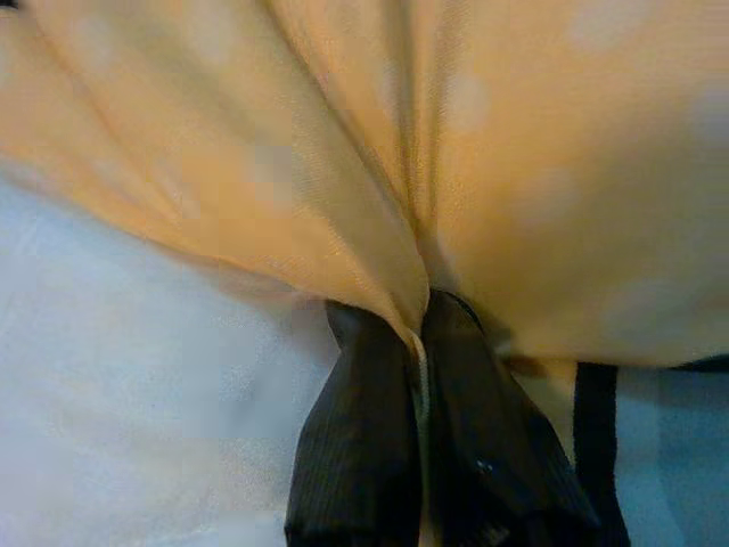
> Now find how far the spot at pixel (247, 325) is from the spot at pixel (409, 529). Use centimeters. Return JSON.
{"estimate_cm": 5.1}
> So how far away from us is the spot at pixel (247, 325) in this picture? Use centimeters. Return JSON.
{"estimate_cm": 9.8}
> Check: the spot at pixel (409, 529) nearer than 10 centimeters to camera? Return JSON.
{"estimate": true}
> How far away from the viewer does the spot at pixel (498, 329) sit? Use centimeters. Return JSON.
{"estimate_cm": 8.7}
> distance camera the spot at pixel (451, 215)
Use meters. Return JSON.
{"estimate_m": 0.081}
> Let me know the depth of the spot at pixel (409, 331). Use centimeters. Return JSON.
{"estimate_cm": 7.2}
